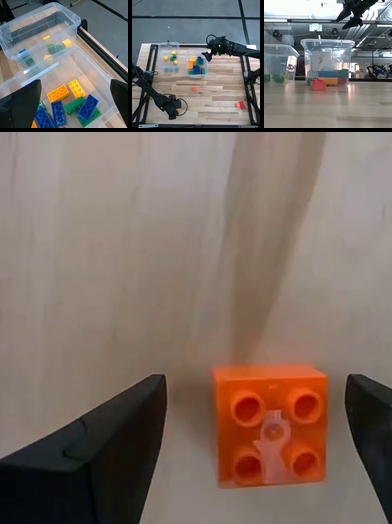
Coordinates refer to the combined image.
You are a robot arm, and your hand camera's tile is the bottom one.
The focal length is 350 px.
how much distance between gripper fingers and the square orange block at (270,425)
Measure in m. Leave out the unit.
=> 0.013
